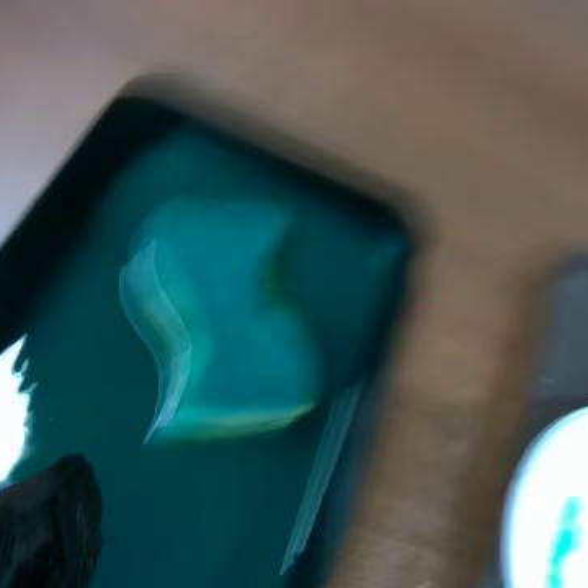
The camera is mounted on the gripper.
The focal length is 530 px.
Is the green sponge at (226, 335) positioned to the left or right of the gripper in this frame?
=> That's left.
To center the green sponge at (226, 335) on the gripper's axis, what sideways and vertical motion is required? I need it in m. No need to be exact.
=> Move the gripper 0.07 metres to the left and 0.07 metres down.
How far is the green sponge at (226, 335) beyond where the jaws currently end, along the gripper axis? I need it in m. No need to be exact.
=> Estimated 0.17 metres.
